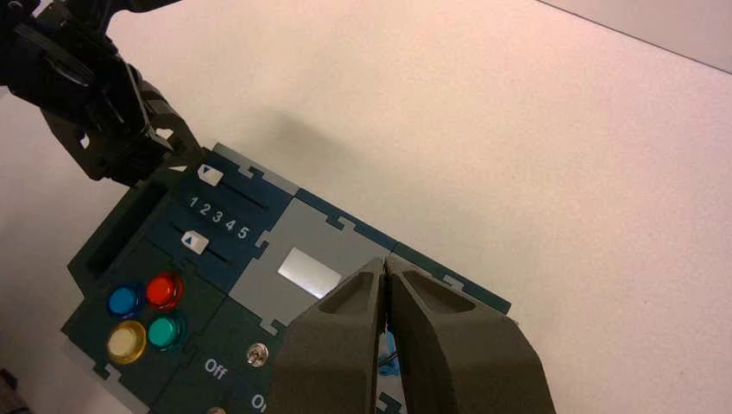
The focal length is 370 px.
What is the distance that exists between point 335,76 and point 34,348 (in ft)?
1.489

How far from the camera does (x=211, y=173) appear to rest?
0.332m

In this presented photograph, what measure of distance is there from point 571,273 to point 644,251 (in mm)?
76

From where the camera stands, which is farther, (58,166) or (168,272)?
(58,166)

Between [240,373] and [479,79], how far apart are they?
1.324ft

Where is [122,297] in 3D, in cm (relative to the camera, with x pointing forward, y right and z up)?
(29.9, -19.9, -7.7)

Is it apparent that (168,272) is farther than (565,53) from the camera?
No

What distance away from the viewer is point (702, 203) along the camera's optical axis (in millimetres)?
369

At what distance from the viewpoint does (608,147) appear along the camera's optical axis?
1.313ft

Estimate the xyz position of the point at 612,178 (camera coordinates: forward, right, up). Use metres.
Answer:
(0.388, 0.264, 0.028)

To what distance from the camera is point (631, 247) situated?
36.2cm

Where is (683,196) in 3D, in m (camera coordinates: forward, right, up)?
(0.374, 0.328, 0.009)

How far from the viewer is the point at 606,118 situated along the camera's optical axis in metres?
0.412

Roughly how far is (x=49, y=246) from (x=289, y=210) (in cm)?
32.8

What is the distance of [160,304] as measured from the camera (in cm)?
29.3

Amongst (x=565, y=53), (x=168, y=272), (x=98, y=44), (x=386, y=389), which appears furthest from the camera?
(x=565, y=53)

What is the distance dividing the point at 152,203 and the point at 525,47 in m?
0.460

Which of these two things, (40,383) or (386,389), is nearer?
(386,389)

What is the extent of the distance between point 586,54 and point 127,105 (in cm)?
48.6

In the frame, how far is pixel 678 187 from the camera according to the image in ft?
1.239

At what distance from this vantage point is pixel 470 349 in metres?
0.072

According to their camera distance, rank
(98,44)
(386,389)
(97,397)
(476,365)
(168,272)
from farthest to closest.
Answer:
(97,397), (168,272), (386,389), (98,44), (476,365)

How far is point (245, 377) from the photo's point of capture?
277 mm
